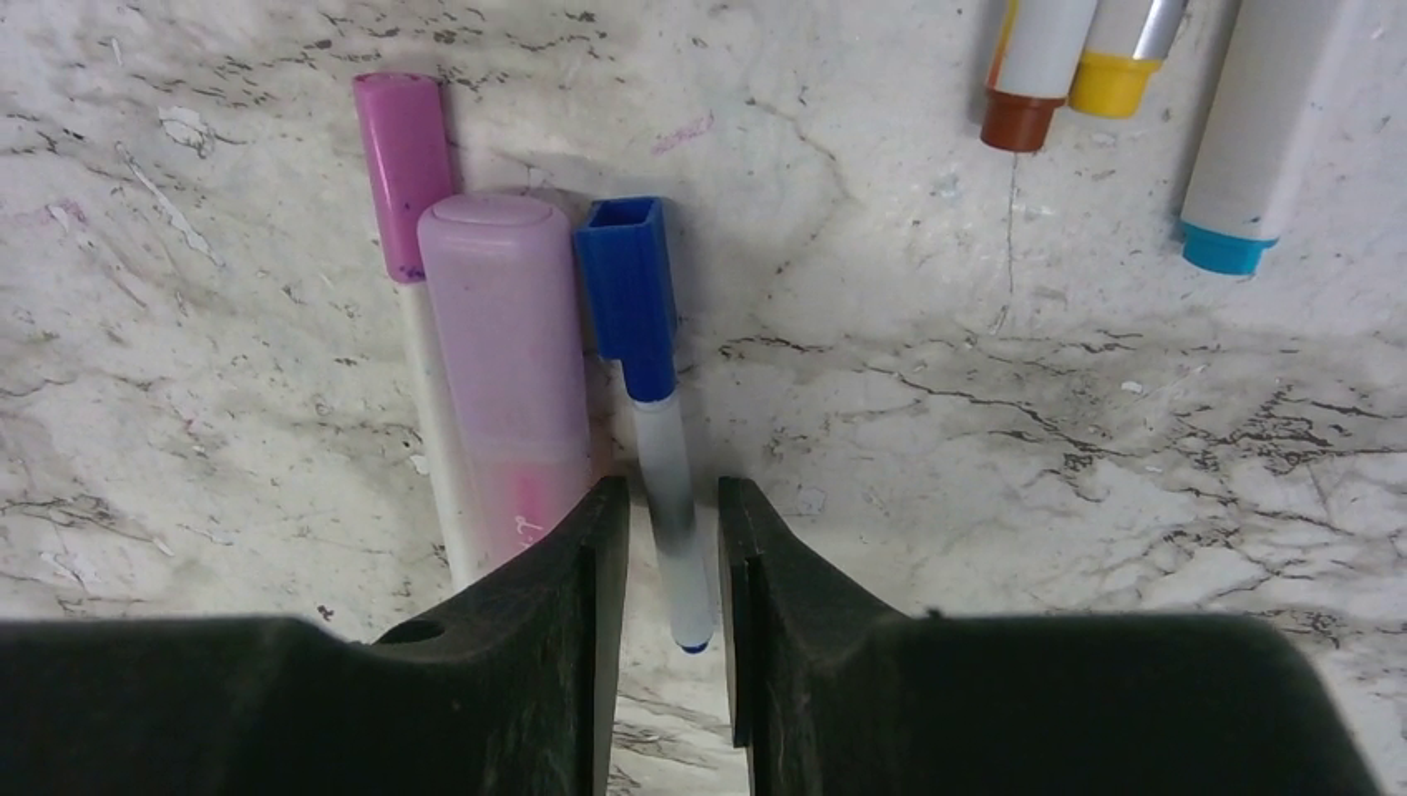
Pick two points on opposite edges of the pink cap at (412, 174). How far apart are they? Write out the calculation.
Physical size ≈ 1.2 cm
Opposite edges: (370, 181), (449, 168)
Size in pixels = sqrt((449 - 370)^2 + (181 - 168)^2) = 80 px
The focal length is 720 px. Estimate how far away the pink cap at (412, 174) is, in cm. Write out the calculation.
Distance = focal length * physical size / size in pixels = 720 * 1.2 / 80 = 10.8 cm
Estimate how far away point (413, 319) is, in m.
0.121
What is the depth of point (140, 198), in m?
0.125
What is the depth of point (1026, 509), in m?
0.146
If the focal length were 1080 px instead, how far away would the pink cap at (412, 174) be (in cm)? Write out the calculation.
Distance = focal length * physical size / size in pixels = 1080 * 1.2 / 80 = 16.2 cm
